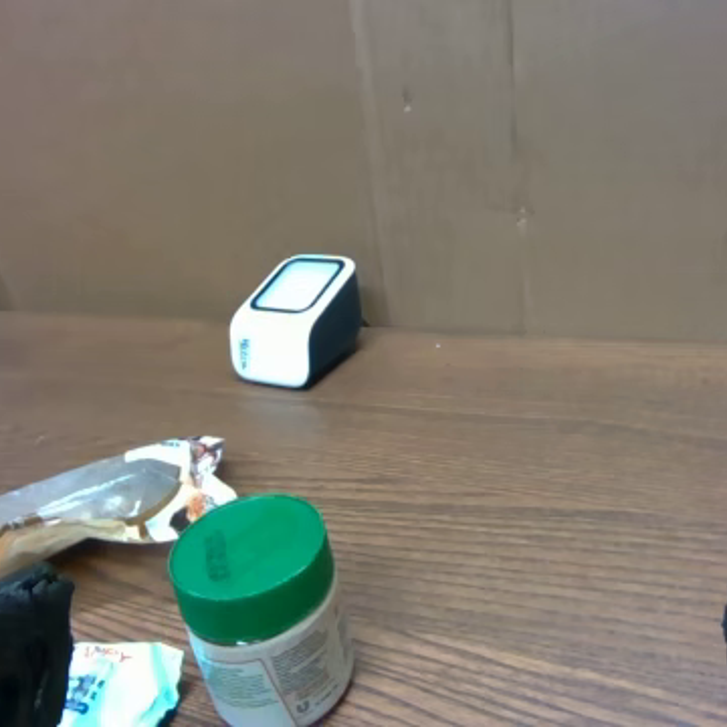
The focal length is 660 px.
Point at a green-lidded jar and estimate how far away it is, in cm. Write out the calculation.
Pixel: (251, 558)
Edges: (188, 633), (337, 596)
Apparent size = sqrt((337 - 188)**2 + (633 - 596)**2) = 154 px
Actual size ~ 6.0 cm
Depth = focal length * actual size / apparent size = 660 * 6.0 / 154 = 25.7 cm
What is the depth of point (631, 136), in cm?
54.1
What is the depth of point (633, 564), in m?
0.354
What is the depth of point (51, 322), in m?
0.859
